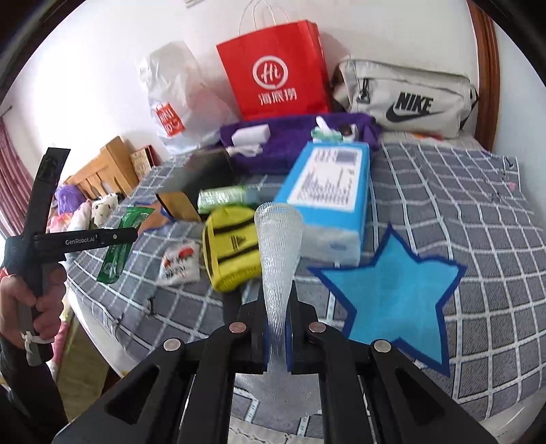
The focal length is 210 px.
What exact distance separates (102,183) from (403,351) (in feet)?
5.325

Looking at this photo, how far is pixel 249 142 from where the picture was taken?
1.467ft

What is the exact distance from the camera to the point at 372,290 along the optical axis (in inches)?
6.92

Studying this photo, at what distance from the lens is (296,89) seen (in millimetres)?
405

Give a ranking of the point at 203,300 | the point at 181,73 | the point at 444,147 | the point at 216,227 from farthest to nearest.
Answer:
the point at 181,73 > the point at 444,147 > the point at 216,227 > the point at 203,300

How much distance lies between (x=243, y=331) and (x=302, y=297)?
125 millimetres

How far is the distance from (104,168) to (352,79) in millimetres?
1243

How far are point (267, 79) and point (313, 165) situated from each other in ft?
1.091

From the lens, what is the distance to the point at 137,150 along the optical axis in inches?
32.08

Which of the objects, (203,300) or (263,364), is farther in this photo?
(203,300)

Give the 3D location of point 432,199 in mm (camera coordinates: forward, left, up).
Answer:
(216, -200, 42)

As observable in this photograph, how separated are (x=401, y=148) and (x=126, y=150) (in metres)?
1.127

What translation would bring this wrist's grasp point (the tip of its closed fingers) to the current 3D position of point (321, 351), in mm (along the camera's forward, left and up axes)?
(-62, -15, -7)

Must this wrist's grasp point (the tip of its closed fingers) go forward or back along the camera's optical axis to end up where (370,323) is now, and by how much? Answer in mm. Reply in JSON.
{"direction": "forward", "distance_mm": 27}

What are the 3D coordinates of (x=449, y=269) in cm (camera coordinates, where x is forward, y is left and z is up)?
(15.6, -17.2, -3.7)

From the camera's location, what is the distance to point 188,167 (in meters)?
0.320

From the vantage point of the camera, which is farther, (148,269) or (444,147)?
(444,147)

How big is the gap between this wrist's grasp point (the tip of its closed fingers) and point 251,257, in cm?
8.1

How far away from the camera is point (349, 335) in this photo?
0.155 metres

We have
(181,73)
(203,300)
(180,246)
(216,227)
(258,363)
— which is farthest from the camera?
(181,73)

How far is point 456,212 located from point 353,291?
7.03 inches

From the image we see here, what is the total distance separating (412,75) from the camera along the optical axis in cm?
28.7

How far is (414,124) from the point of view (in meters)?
0.348

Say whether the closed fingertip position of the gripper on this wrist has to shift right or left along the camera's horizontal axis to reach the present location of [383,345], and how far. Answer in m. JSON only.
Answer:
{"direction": "right", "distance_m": 0.038}

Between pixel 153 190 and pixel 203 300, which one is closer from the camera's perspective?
pixel 203 300

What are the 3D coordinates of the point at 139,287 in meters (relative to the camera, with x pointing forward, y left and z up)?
(0.245, 0.197, -0.078)

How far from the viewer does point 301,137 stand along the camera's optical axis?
41.8 cm
